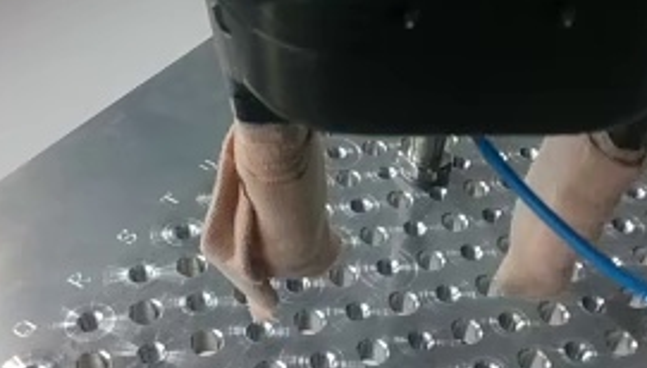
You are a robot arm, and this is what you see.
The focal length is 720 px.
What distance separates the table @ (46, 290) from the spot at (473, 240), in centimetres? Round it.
around 13 cm
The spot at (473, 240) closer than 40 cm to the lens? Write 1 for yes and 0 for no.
1
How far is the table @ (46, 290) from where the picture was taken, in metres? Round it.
around 0.21 m
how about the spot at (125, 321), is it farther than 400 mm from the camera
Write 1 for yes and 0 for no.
0
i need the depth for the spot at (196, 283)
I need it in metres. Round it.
around 0.21 m
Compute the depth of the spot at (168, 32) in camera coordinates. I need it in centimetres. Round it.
around 32 cm
